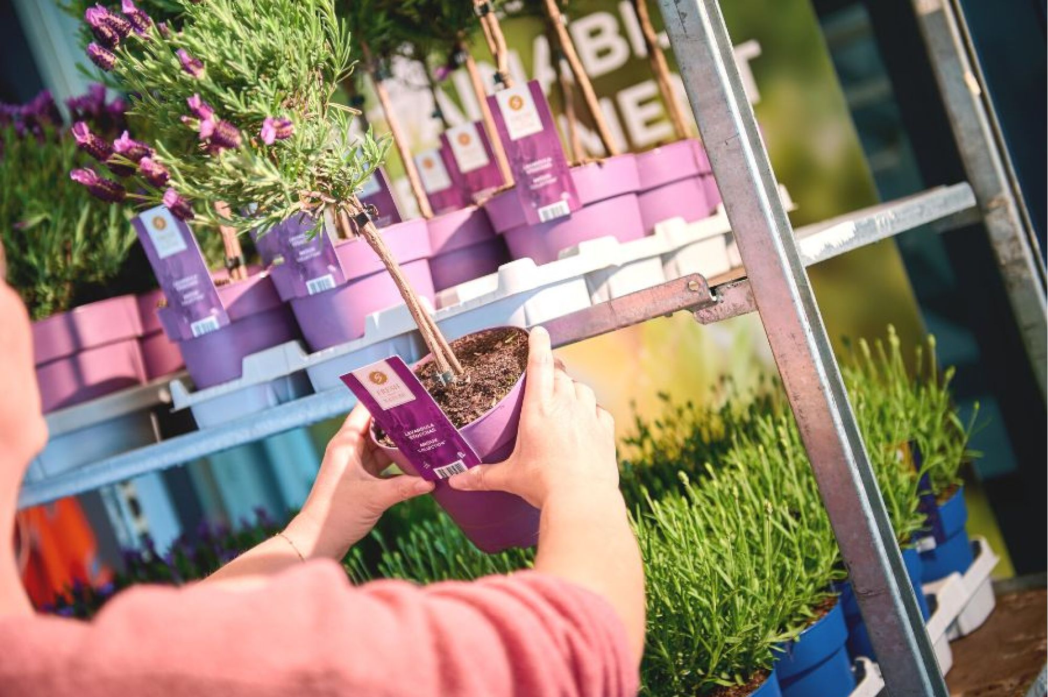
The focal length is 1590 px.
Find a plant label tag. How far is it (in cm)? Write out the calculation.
Pixel: (534, 153)
Endpoints: (512, 87), (555, 219)
Size in the image = √((555 − 512)² + (219 − 87)²) = 139 px
True size ≈ 10.3 cm
Distance from the camera = focal length × true size ÷ size in the image = 1590 × 10.3 ÷ 139 = 117.8 cm
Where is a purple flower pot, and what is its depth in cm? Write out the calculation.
Pixel: (487, 507)
Endpoints: (485, 329), (491, 551)
Size in the image = √((491 − 485)² + (551 − 329)²) = 222 px
True size ≈ 15.0 cm
Distance from the camera = focal length × true size ÷ size in the image = 1590 × 15.0 ÷ 222 = 107.4 cm
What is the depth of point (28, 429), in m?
0.829
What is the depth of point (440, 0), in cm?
133.5
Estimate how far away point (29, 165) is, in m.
1.447
